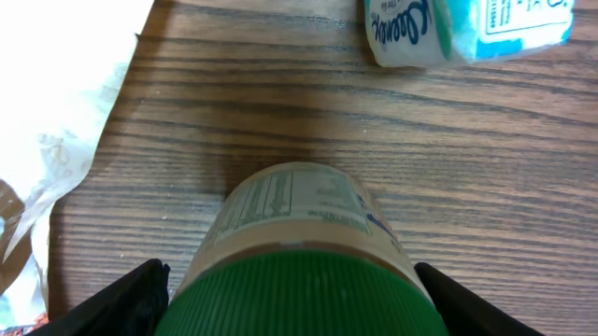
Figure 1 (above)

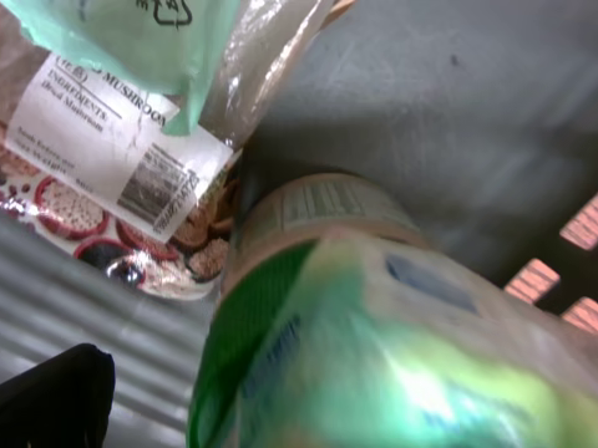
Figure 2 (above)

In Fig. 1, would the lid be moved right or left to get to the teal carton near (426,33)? right
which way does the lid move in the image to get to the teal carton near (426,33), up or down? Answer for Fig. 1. up
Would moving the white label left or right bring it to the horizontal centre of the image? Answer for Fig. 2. right
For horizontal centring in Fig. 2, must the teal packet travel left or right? right
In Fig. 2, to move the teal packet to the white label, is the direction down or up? down
